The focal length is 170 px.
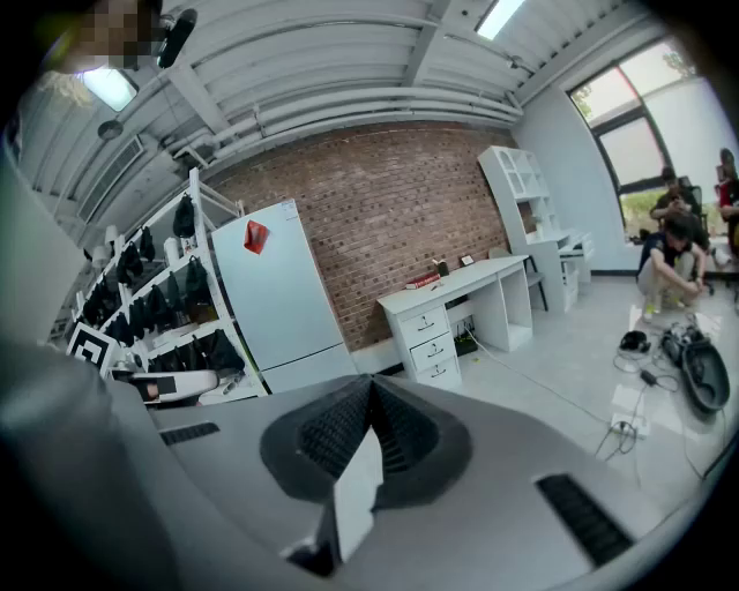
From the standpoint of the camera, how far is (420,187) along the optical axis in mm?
1528

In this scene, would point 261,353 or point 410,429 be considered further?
point 261,353

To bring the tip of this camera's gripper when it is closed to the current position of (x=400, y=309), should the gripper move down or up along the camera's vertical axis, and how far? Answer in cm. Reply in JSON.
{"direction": "down", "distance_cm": 4.7}

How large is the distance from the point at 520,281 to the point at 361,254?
1.37 metres

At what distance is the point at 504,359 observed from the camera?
45.36 inches

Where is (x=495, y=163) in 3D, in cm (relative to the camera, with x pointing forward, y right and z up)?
(137.0, 133.4, 138.4)

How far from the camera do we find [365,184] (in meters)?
1.45

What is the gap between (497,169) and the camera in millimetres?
1394

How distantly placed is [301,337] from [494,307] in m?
1.41

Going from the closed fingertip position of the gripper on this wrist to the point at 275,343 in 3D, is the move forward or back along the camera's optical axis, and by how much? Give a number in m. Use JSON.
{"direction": "forward", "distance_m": 0.730}

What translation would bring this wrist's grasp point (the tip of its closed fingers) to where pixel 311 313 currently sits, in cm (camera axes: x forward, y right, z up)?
(75.9, -30.1, -5.5)

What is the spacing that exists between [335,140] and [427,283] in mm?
1635

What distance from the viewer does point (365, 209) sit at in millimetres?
1466

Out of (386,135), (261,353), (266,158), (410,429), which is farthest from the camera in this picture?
(386,135)

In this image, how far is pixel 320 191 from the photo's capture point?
1.39 m

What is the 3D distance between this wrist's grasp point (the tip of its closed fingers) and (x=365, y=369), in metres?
1.57

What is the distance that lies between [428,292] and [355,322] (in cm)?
71.2

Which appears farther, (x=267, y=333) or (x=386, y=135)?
(x=386, y=135)

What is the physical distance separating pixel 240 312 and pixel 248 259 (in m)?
0.28

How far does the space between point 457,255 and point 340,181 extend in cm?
133.3

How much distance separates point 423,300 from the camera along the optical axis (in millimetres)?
995

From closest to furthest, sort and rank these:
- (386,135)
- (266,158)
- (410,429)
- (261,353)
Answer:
(410,429)
(261,353)
(266,158)
(386,135)

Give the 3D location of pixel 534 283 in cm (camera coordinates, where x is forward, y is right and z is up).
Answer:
(129.4, 154.0, 8.6)

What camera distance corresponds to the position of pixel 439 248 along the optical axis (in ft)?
5.24

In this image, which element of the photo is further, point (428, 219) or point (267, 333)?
point (428, 219)

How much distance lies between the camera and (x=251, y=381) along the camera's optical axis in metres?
0.80

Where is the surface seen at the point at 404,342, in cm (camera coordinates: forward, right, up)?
(104.9, 20.8, -31.0)
